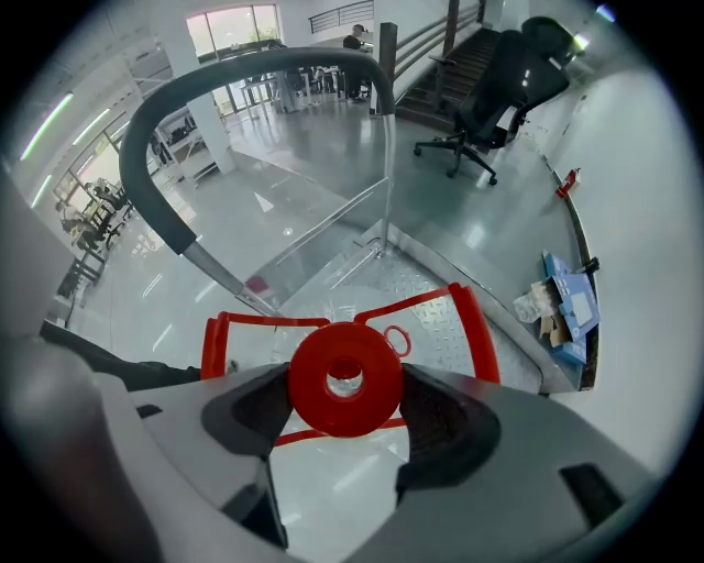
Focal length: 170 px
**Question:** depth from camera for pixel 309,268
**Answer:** 16.0 inches

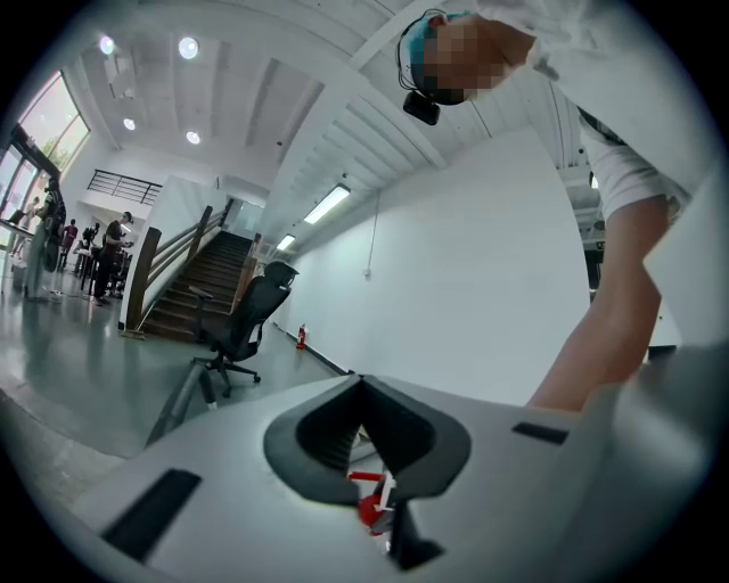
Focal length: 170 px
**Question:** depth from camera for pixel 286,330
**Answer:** 155.5 inches

